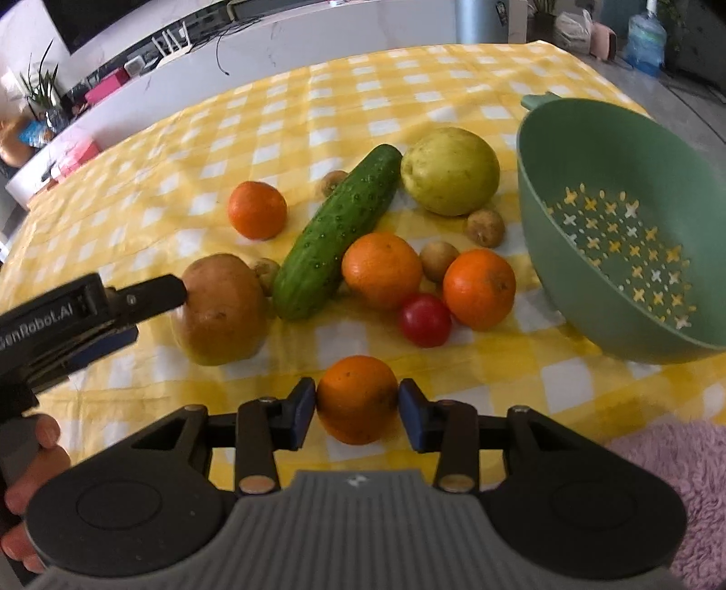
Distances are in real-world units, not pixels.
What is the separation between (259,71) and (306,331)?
5.361ft

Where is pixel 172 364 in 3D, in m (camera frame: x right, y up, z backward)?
(-0.132, -0.042, -0.215)

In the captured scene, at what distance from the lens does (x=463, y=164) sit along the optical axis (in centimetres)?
19.1

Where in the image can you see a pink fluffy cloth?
(681,477)

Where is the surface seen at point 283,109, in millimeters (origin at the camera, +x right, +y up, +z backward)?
(-91, 241, -365)

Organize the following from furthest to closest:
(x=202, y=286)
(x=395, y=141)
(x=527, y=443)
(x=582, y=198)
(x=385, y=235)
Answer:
(x=395, y=141) → (x=582, y=198) → (x=385, y=235) → (x=202, y=286) → (x=527, y=443)

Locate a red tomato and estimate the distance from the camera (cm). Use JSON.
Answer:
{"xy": [424, 320], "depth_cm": 17.9}

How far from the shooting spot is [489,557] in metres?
0.037

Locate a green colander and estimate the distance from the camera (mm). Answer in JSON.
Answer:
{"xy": [622, 227], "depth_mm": 207}

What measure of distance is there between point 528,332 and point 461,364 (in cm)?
4.7

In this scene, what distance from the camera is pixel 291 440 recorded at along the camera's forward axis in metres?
0.092

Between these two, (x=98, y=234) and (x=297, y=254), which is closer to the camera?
(x=297, y=254)

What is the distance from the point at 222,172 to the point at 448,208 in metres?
0.239

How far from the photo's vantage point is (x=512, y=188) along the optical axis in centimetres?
24.0

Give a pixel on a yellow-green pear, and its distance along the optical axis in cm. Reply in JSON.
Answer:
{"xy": [449, 177], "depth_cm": 19.5}

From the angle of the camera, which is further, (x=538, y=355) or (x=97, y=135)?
(x=97, y=135)

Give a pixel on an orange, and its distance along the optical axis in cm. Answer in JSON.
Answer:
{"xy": [357, 400], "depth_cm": 12.3}

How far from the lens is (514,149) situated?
0.264 m

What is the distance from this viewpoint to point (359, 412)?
0.123 m

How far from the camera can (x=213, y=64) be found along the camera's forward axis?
1.214 meters

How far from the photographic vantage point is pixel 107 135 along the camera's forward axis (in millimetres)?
1353

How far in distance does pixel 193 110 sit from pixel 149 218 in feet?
0.851

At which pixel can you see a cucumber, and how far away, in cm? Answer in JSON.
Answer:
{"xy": [336, 232], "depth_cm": 20.3}
